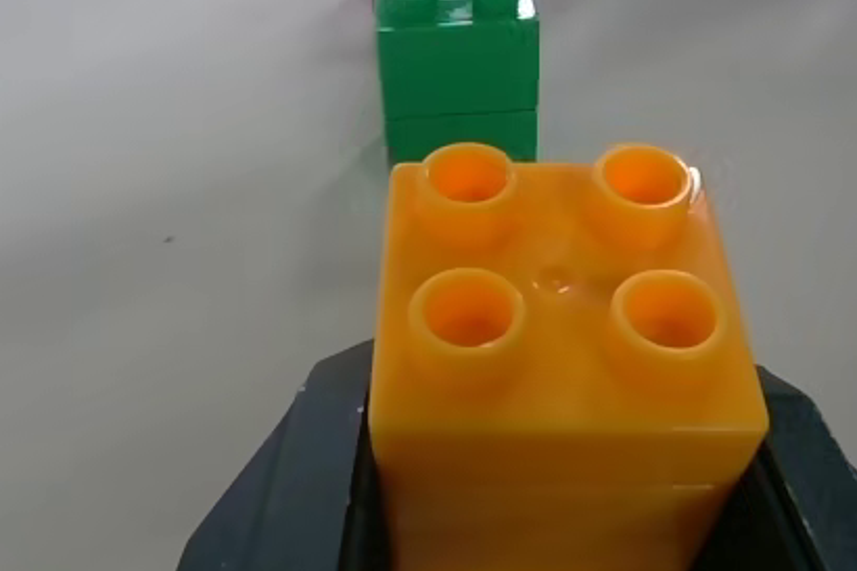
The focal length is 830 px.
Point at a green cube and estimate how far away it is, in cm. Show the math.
Pixel: (456, 26)
Edges: (377, 37), (537, 27)
Size in the image = sqrt((537 - 377)^2 + (37 - 27)^2) = 160 px
Actual size ≈ 3.3 cm
Distance from the camera = focal length * actual size / size in the image = 830 * 3.3 / 160 = 17.1 cm
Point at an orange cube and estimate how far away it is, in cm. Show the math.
Pixel: (567, 406)
Edges: (373, 373), (755, 373)
Size in the image = 755 - 373 = 382 px
Actual size ≈ 3.3 cm
Distance from the camera = focal length * actual size / size in the image = 830 * 3.3 / 382 = 7.2 cm
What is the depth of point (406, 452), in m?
0.070
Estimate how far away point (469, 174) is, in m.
0.087
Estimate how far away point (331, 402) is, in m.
0.076
